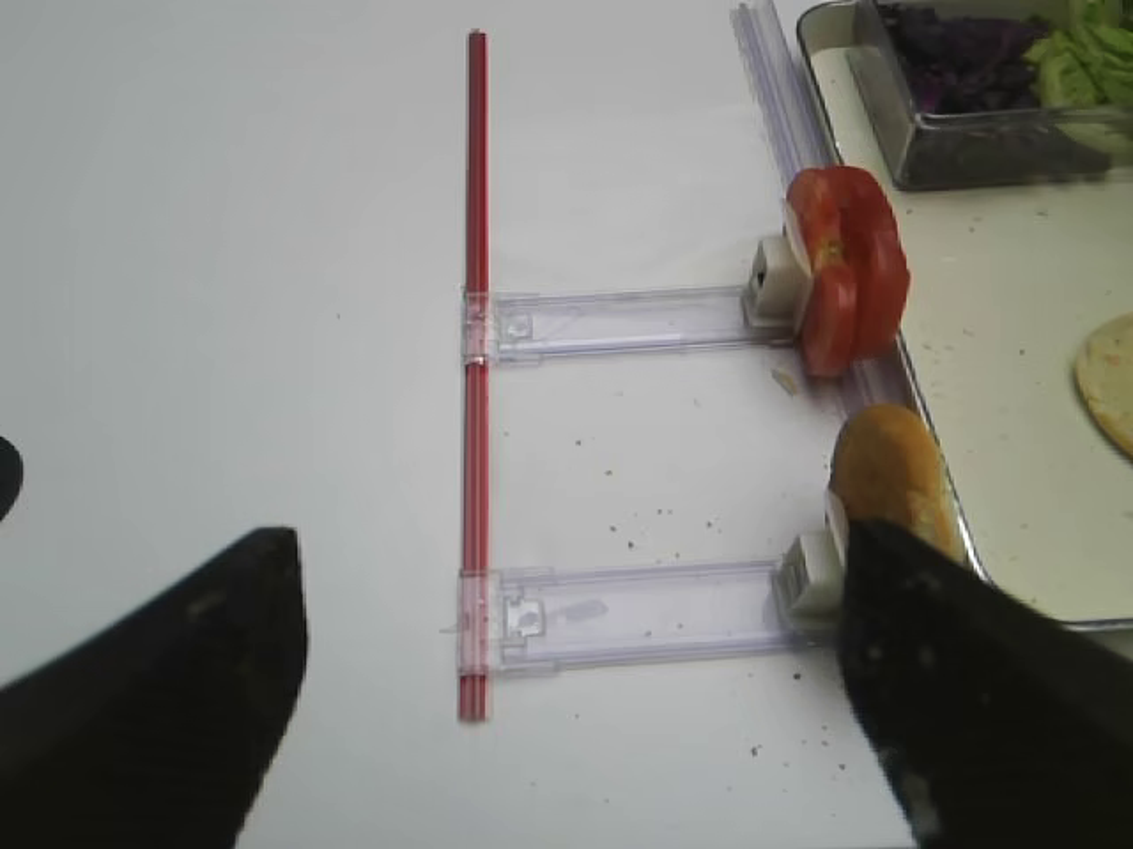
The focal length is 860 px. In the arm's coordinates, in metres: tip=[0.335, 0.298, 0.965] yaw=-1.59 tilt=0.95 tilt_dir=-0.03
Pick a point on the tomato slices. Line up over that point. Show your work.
Tomato slices: at (848, 269)
Spot straight below the gripper: (563, 804)
Gap right in the image ≈ 0.113 m
Gap up in the image ≈ 0.179 m
Image right, in the arm's axes = (cos(yaw), sin(yaw)) = (cos(-1.59), sin(-1.59)) = (-0.019, -1.000)
Image up, in the arm's axes = (-sin(yaw), cos(yaw)) = (1.000, -0.019)
Move = gap right × image right + gap up × image up = 0.113 × (-0.019, -1.000) + 0.179 × (1.000, -0.019) = (0.177, -0.116) m
Target = tip + move = (0.335, 0.298) + (0.177, -0.116) = (0.512, 0.182) m
Distance to move = √(0.177² + (-0.116)²) = 0.212 m
Lined up before the move (within 0.02 m)? 0.212 ≥ 0.02, so no
